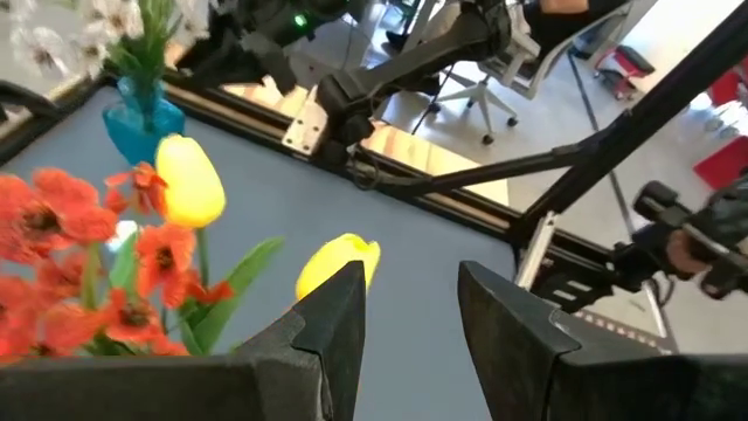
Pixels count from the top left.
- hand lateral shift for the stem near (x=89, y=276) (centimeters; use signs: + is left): +11.4
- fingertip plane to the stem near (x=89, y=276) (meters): 0.022
